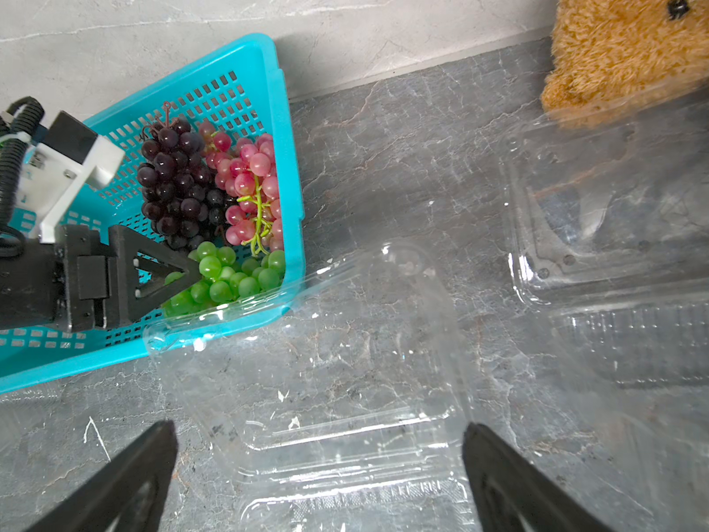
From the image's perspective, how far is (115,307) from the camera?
0.181m

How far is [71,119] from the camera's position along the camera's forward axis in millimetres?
188

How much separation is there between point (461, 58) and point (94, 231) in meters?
0.382

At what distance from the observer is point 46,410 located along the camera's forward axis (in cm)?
32.3

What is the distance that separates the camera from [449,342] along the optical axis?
259mm

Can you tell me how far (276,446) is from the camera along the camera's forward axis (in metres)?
0.260

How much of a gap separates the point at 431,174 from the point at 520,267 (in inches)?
4.55

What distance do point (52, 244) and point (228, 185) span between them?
152mm

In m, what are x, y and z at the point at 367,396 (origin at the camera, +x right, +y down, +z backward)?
(0.009, 0.105, -0.258)

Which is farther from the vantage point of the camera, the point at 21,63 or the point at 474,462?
the point at 21,63

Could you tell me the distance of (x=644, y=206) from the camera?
26.1 centimetres

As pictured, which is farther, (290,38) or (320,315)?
(290,38)

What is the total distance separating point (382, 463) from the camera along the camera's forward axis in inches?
9.47

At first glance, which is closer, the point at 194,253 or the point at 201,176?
the point at 194,253

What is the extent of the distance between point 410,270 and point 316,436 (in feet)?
0.526

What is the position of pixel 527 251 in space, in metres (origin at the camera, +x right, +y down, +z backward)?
(0.144, -0.012, -0.268)

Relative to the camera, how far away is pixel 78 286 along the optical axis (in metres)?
0.168
